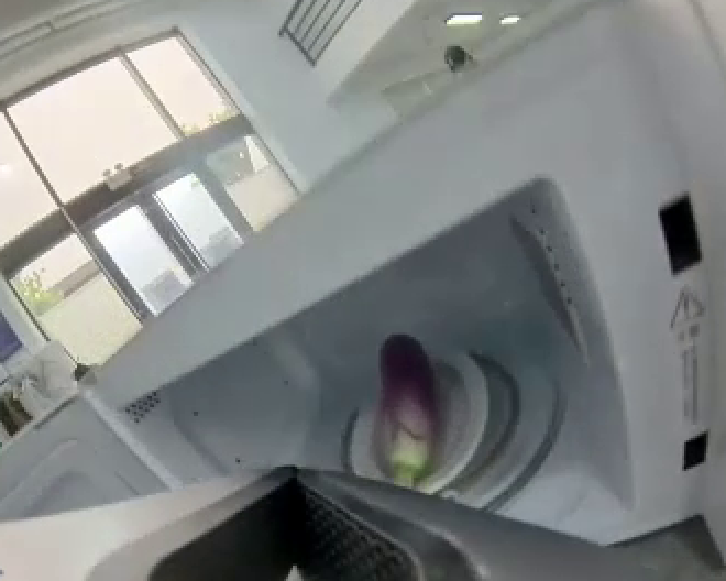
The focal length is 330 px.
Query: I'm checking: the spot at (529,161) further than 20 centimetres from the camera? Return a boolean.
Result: False
